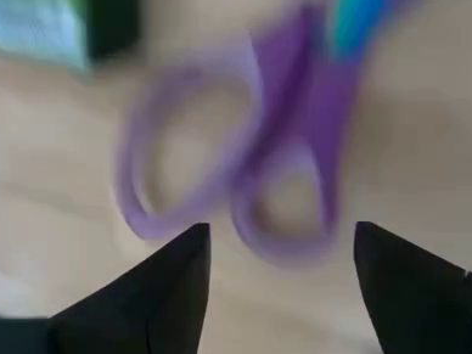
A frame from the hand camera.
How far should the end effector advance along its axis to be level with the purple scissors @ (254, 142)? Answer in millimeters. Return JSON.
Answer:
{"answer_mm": 17}
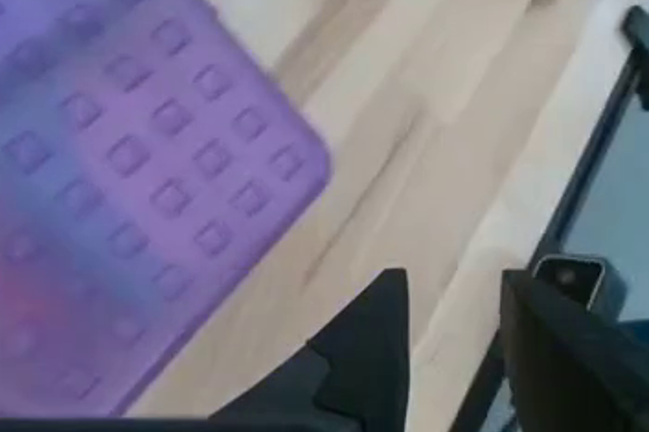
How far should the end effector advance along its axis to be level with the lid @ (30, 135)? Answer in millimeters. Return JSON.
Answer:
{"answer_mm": 53}
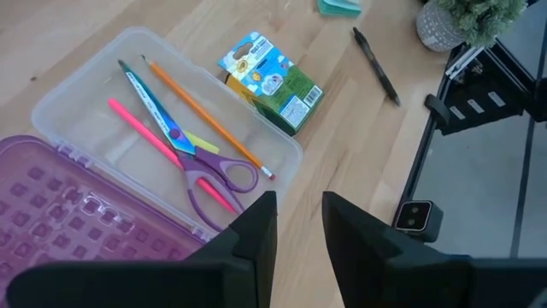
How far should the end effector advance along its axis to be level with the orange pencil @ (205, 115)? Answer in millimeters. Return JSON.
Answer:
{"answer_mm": 195}
